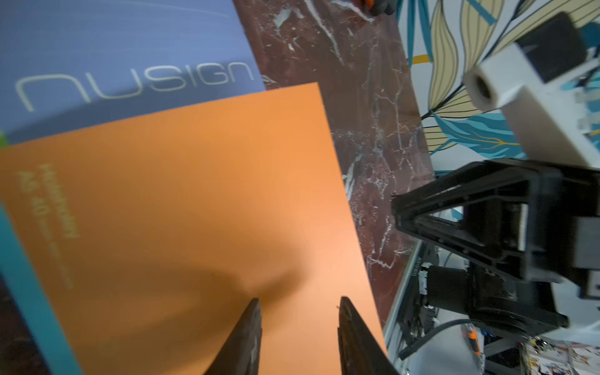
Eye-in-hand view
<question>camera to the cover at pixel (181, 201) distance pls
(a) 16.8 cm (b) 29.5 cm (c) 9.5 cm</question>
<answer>c</answer>
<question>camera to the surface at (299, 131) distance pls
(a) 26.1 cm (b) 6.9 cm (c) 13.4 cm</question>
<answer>c</answer>
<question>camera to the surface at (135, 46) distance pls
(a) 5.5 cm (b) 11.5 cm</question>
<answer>b</answer>
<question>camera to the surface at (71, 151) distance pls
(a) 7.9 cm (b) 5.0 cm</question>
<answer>a</answer>
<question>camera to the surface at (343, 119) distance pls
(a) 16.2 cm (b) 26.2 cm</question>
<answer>b</answer>
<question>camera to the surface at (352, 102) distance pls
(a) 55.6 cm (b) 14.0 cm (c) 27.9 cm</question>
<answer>c</answer>
